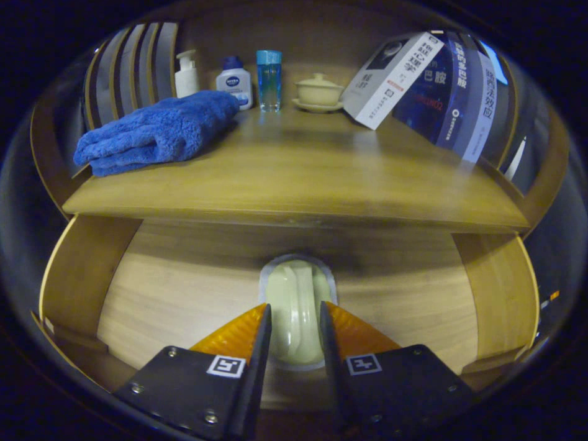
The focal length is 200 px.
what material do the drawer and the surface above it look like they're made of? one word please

wood

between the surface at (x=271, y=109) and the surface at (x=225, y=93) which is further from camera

the surface at (x=271, y=109)

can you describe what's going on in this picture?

a gripper with orange-lined fingers is reaching into an open wooden drawer, over a pale green, rounded object. on the wooden surface above there's a folded blue towel, a few bottles, a small lidded cup and some books leaning to the right.

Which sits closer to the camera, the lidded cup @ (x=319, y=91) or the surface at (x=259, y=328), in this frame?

the surface at (x=259, y=328)

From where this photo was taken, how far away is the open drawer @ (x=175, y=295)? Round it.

7in

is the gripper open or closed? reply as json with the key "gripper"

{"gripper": "open"}

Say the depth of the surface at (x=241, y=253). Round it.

9in

